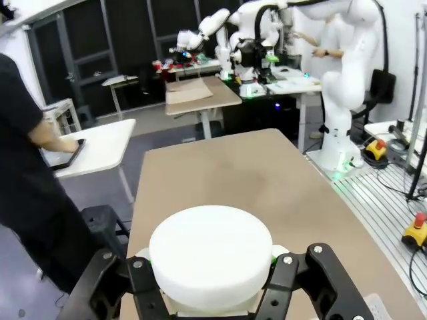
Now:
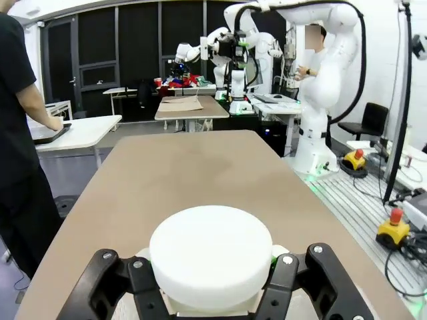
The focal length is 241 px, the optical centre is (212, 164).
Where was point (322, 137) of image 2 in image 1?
[347, 134]
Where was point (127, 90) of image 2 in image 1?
[127, 78]
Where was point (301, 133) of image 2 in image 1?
[327, 131]
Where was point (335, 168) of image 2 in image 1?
[360, 162]
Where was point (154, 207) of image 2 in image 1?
hidden
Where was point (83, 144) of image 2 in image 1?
[105, 166]
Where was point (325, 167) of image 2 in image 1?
[351, 163]
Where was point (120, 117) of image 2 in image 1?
[133, 121]
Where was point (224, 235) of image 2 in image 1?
on the gripper
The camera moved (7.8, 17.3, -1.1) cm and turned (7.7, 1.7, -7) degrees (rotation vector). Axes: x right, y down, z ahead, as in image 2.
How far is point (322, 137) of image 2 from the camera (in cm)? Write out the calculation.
Same point in image 1: (347, 134)
Lens distortion: too large to triangulate
Depth ≈ 89.0 cm
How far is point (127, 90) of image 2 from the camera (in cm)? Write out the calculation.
Same point in image 1: (127, 78)
Lens distortion: too large to triangulate
Depth ≈ 396.0 cm
